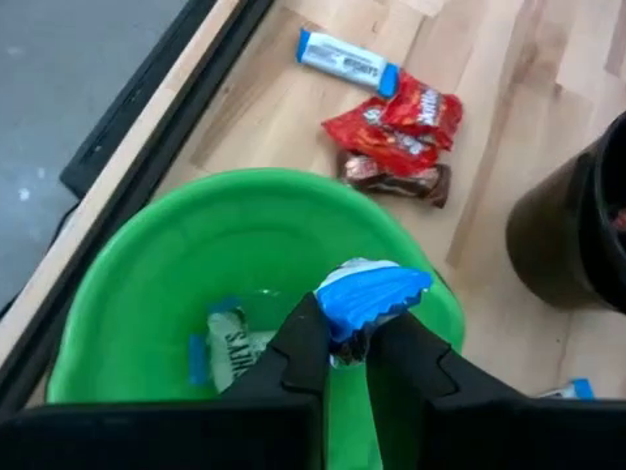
Tell me how far into the scene the blue-and-white candy at pixel (x=371, y=294) sits, measured from the camera. Measure in millimeters. No need to be exact. Answer in JSON. Answer: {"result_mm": 90}
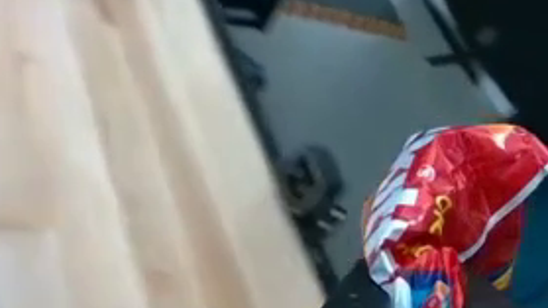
Tell me how far into the scene the red candy at pixel (x=444, y=261) sits, measured from the camera. Measure in millimeters. No need to be exact. Answer in JSON. Answer: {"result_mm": 94}
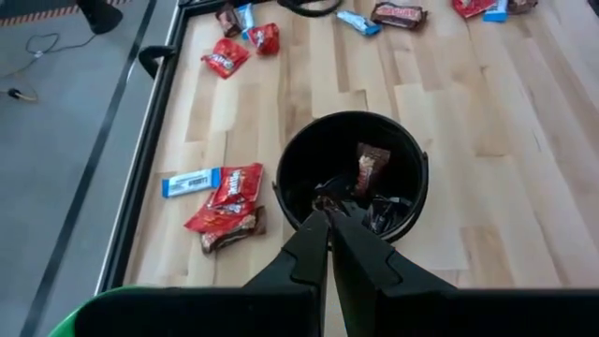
Tell me how far into the scene pixel (x=227, y=123) sits, measured from the camera. Measure in millimeters. No need to be exact. Answer in JSON. Answer: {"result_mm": 513}
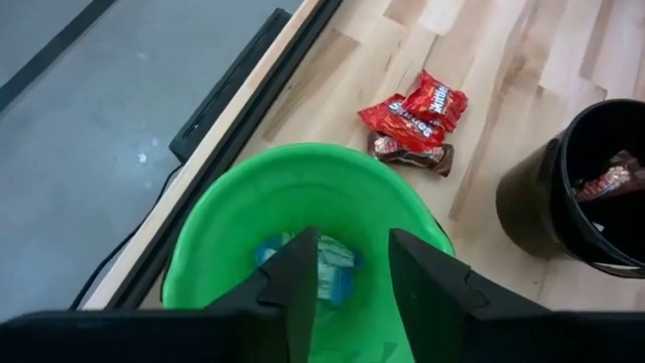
Tell me how far into the scene the brown bar at pixel (x=411, y=153) sits, measured from the camera. Measure in millimeters. No need to be exact. Answer in JSON. Answer: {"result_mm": 345}
